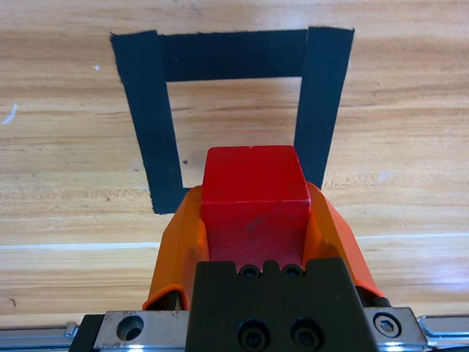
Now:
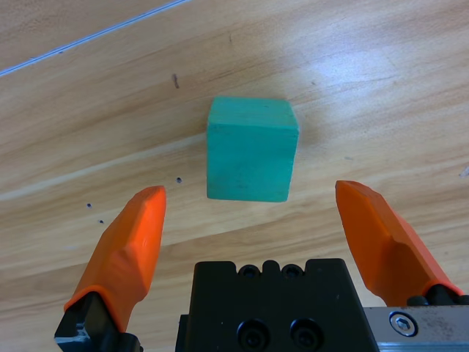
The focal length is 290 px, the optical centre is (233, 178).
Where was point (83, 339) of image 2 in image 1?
on the gripper
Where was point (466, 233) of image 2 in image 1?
out of view
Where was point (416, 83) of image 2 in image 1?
out of view
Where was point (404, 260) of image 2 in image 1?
on the gripper
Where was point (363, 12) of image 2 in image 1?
out of view
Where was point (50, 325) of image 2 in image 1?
out of view
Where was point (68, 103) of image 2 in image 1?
out of view
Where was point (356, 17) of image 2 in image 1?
out of view
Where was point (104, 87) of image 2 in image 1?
out of view
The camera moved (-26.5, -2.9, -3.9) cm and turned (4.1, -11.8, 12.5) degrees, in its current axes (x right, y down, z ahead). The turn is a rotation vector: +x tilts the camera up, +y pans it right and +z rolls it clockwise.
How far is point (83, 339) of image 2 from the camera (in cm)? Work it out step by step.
Same point in image 1: it moves with the camera, so can't triangulate
Depth ~ 7.1 cm
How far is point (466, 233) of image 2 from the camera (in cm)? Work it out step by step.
Same point in image 1: out of view, so can't triangulate
Depth ~ 20.8 cm
